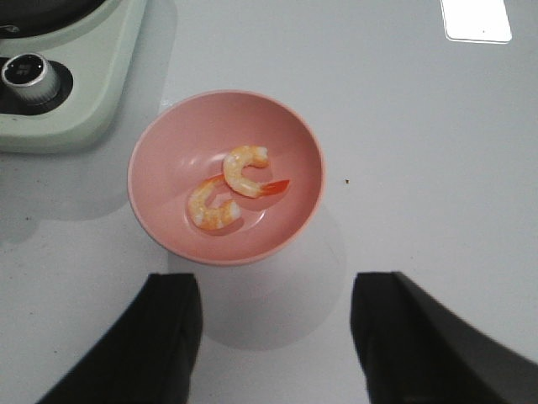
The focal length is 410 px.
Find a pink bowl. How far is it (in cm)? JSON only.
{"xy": [181, 149], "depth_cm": 31.6}
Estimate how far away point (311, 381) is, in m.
0.282
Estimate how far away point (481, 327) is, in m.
0.297
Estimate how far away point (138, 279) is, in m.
0.310
